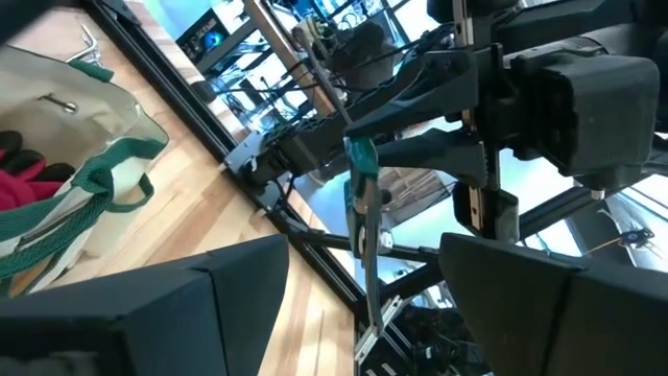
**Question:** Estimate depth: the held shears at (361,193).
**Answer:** Estimated at 6.5 in.

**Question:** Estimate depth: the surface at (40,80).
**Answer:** Estimated at 8.8 in.

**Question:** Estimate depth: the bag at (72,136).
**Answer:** Estimated at 10.3 in.

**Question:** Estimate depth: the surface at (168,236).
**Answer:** Estimated at 16.3 in.

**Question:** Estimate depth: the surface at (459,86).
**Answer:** Estimated at 7.2 in.

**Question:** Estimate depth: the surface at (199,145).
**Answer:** Estimated at 22.6 in.

